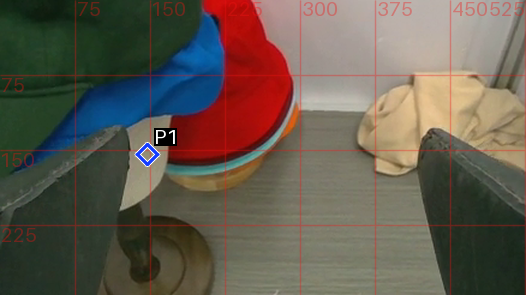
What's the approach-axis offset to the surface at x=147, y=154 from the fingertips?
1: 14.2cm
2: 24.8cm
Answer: 1
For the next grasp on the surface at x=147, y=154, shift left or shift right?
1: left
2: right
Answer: 1
